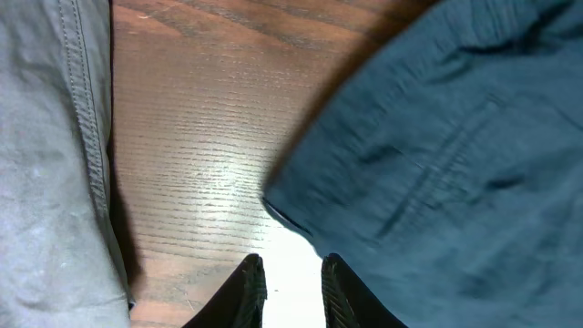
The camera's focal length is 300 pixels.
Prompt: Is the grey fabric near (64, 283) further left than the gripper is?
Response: Yes.

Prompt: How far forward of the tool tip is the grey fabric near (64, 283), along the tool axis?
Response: ~3.2 in.

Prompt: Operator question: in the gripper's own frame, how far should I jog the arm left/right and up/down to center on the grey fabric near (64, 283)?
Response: Left: 6.6 in, down: 3.9 in.

